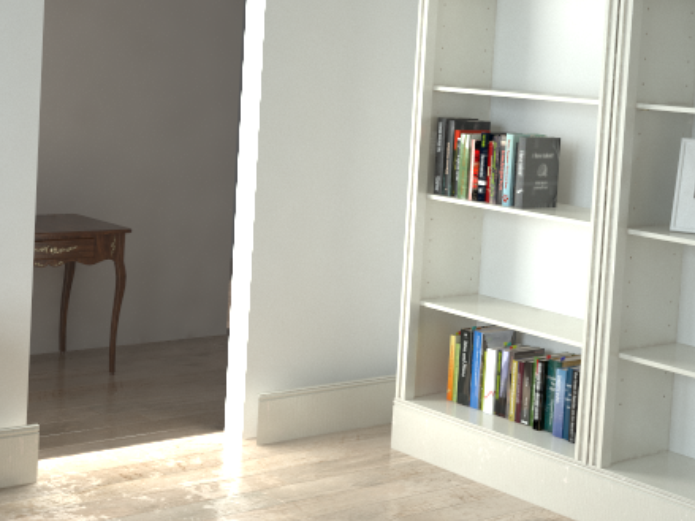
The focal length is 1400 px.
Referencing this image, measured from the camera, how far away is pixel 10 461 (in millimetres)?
4744

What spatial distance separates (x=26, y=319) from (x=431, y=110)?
165 centimetres

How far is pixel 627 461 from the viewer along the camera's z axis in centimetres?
473

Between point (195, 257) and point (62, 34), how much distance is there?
135cm

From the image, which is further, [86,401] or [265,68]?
[86,401]

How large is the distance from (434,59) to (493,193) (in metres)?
0.57

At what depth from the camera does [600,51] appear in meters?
5.01

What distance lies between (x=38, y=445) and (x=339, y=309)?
4.18 ft

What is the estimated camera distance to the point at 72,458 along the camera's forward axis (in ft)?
16.7

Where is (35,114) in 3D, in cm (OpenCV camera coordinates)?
(-105, -49, 470)

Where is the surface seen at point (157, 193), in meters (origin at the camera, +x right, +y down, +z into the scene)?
(-0.94, -0.33, 6.94)

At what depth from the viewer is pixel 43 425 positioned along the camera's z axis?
5.50m

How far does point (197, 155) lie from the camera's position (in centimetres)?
705

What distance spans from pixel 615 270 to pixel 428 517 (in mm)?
1015

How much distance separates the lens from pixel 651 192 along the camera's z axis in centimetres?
464

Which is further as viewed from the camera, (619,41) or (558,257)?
(558,257)

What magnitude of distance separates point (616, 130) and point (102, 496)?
2.06m

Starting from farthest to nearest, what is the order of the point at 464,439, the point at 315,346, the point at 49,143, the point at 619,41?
1. the point at 49,143
2. the point at 315,346
3. the point at 464,439
4. the point at 619,41

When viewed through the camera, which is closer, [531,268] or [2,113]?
[2,113]

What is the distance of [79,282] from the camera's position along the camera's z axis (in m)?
6.75

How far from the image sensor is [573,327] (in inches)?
197

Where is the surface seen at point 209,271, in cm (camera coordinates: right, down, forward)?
(-70, 5, 721)

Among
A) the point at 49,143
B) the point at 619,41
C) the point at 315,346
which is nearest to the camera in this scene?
the point at 619,41
